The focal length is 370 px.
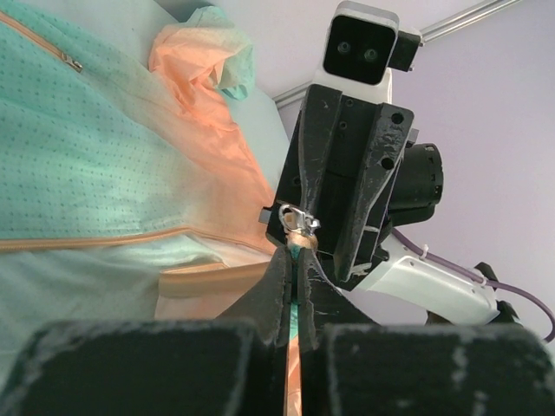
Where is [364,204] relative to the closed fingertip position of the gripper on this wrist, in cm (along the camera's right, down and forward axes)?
(3.7, -2.0, 3.8)

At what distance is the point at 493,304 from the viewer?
0.399 meters

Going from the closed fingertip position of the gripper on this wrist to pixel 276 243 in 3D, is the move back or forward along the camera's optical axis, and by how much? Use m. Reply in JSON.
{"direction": "forward", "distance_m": 0.076}

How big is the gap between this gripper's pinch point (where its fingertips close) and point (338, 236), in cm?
8.5

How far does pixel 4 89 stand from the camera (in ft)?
0.812

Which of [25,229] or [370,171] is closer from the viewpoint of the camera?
[370,171]

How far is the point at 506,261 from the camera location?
0.877 meters

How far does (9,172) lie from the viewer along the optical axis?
0.238m

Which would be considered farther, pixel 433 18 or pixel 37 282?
pixel 433 18

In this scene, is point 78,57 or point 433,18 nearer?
point 78,57

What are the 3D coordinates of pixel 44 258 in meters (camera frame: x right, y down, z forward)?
(-0.147, 0.032, 0.245)

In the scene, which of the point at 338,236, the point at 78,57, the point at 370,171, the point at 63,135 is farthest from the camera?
the point at 78,57

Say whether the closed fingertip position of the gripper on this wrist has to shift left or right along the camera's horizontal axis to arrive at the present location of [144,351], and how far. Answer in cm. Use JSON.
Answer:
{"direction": "left", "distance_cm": 1.9}

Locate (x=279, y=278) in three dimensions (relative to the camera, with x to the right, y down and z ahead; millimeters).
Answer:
(1, 20, 106)

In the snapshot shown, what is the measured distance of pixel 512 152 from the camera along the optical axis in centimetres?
87.6

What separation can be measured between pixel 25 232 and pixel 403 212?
11.16 inches

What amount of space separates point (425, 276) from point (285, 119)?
0.775 m

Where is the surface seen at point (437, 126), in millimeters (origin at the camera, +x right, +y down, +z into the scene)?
(416, -210, 941)

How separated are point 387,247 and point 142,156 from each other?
9.85 inches

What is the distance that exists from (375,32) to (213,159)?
33.0cm

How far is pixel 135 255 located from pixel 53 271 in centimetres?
7.3

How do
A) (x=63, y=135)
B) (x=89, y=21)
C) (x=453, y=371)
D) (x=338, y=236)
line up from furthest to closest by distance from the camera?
(x=89, y=21) > (x=63, y=135) > (x=338, y=236) > (x=453, y=371)

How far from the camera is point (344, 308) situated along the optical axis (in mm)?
84

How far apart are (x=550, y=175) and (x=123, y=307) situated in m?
0.961

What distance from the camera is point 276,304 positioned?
8.8 centimetres

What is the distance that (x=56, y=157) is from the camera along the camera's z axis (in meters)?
0.266

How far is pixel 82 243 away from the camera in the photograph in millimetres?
274
